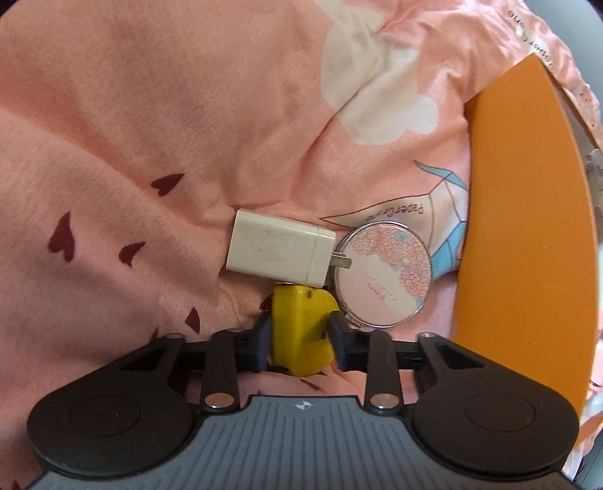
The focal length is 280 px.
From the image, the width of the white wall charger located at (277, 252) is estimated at 3.3 cm.
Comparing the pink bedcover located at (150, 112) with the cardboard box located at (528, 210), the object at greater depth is the cardboard box.
